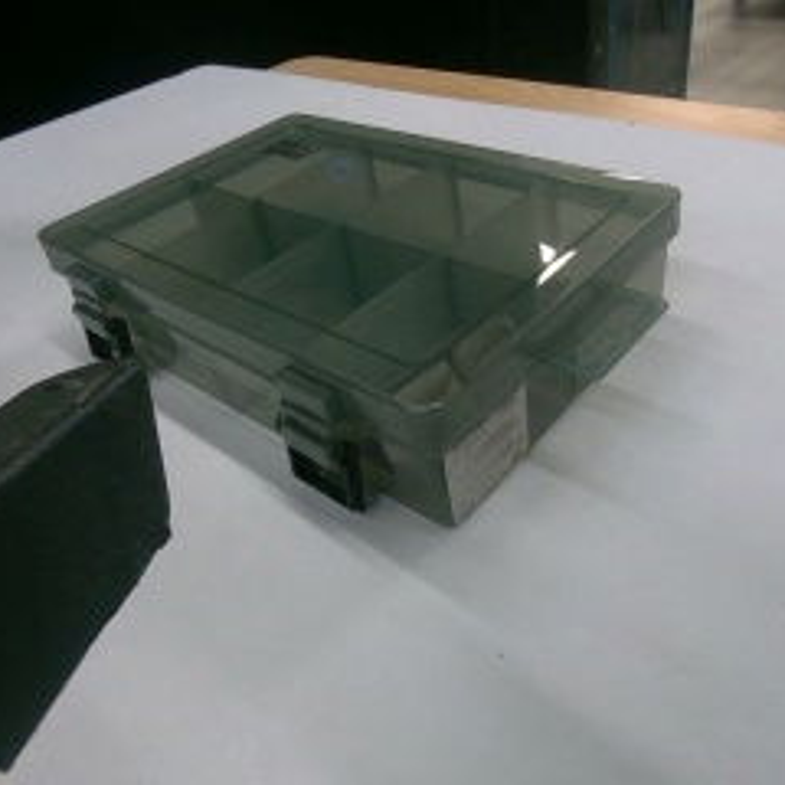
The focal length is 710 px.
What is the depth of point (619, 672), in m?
0.159
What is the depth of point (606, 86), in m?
1.564
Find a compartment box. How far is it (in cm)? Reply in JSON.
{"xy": [299, 282], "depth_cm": 24.5}
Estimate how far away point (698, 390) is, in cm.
22.9
